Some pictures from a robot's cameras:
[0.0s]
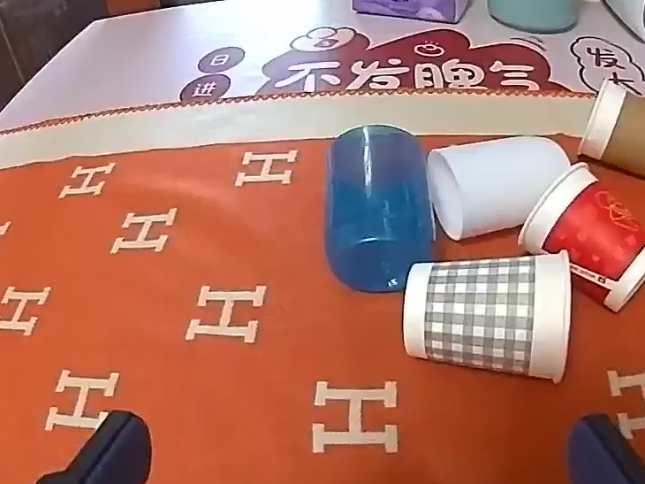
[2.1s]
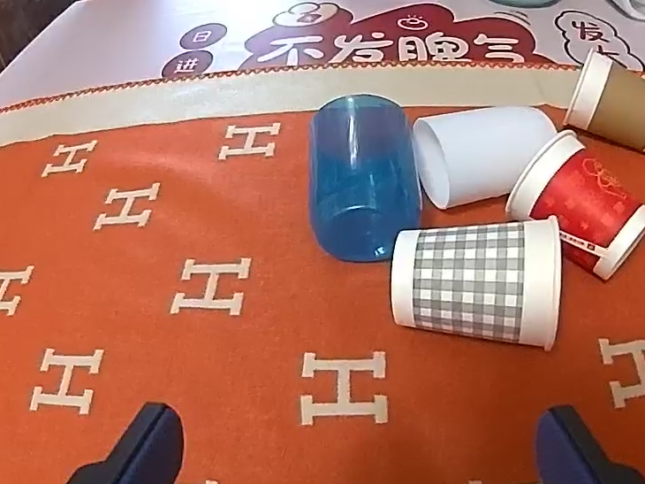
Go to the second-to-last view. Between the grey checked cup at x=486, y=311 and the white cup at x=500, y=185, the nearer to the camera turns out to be the grey checked cup.
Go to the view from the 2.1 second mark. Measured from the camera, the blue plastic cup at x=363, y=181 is 325 mm away.
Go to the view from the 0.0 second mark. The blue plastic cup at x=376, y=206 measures 67 mm across.
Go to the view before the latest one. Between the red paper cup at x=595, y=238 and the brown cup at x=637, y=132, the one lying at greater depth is the brown cup.
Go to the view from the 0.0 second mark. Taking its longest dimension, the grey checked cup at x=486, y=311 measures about 88 mm.
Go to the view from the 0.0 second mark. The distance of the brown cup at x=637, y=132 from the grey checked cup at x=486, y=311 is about 231 mm.
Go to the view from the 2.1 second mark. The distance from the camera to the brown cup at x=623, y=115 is 389 mm.
